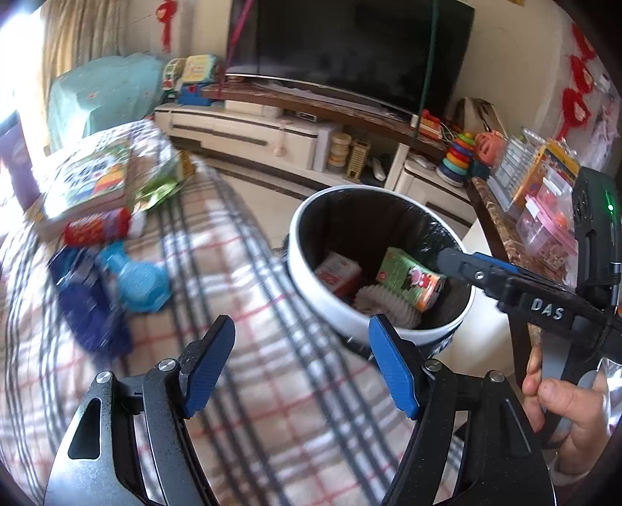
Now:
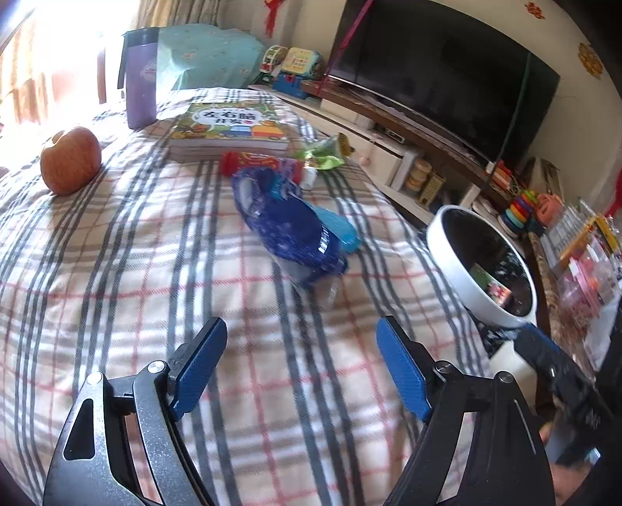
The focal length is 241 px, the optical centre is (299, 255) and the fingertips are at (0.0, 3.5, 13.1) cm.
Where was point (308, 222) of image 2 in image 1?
[84, 305]
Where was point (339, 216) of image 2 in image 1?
[155, 265]
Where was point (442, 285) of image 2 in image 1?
[293, 319]
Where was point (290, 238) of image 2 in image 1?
[73, 327]
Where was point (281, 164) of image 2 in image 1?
[104, 222]
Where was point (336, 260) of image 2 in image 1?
[106, 344]
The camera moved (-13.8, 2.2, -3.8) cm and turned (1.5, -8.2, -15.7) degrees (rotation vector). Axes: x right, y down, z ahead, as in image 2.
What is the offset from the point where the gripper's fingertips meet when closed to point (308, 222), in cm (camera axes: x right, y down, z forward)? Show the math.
Same point in image 1: (84, 305)
Lens distortion: too large to triangulate
Depth by eye: about 16.4 cm
Right of the camera = (x - centre x) * depth / focal length = (308 - 299) * 16.4 / 241 = 0.6 cm
Down from the camera = (y - centre y) * depth / focal length = (222 - 255) * 16.4 / 241 = -2.2 cm
From the fingertips = (right, down, depth) - fingertips = (0.6, -2.2, 16.4) - (0.0, 3.5, 13.1) = (0.6, -5.7, 3.3) cm
If I closed now, would that point be between the fingertips? no
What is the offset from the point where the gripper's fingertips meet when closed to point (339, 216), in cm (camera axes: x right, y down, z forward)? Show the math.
Same point in image 1: (155, 265)
Lens distortion: too large to triangulate
Depth by eye: about 22.9 cm
Right of the camera = (x - centre x) * depth / focal length = (339 - 299) * 22.9 / 241 = 3.8 cm
Down from the camera = (y - centre y) * depth / focal length = (216 - 255) * 22.9 / 241 = -3.7 cm
From the fingertips = (right, down, depth) - fingertips = (3.8, -3.7, 22.9) - (0.0, 3.5, 13.1) = (3.8, -7.2, 9.8) cm
If I closed now, would that point be between the fingertips? no
